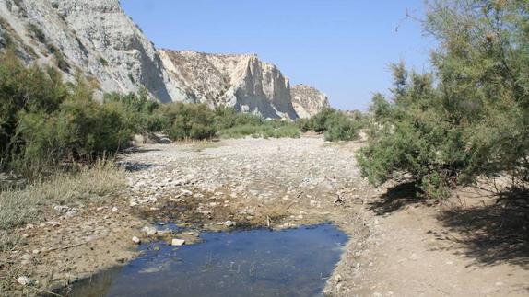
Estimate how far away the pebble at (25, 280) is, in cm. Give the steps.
Endpoints: (16, 279), (31, 282)
Physical size ≈ 17.7 cm
Size in the image = √((31 - 16)² + (282 - 279)²) = 15 px
Focal length ≈ 440 px
Depth = focal length × physical size / size in the image = 440 × 17.7 / 15 = 519.2 cm
